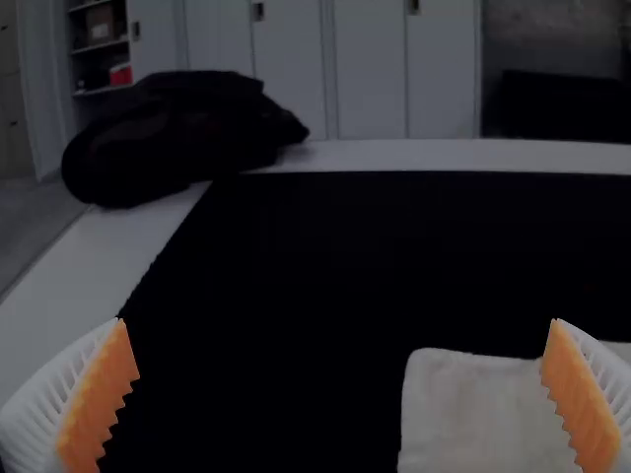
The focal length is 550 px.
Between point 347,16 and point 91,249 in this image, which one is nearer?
point 91,249

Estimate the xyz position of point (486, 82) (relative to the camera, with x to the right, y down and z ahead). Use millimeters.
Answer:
(1030, -1187, 3660)

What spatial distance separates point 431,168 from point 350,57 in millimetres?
2565

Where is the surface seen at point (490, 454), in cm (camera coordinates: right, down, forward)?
(9.9, 14.1, 33.1)

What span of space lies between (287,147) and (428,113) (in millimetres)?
2504

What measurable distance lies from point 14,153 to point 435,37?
3225 millimetres

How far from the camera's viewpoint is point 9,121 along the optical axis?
10.884 ft

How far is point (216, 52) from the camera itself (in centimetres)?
325.9

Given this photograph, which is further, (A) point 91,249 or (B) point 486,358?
(A) point 91,249

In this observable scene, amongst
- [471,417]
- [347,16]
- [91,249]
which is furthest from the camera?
[347,16]

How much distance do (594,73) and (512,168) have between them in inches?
129.17

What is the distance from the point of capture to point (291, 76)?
331.9 cm

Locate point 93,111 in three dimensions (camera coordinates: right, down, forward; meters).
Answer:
(-1.916, -1.026, 3.619)

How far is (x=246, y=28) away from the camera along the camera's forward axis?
3.174 m

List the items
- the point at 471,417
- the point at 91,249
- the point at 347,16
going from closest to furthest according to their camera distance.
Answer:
the point at 471,417, the point at 91,249, the point at 347,16

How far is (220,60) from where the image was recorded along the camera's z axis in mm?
3286

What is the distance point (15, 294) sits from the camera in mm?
580

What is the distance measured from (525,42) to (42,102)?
11.399 ft

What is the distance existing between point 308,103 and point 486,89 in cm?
131.4

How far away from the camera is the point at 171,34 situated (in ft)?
10.185

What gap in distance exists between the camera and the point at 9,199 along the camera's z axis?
304.3cm

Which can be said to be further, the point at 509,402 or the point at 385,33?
the point at 385,33

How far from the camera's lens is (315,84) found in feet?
10.942
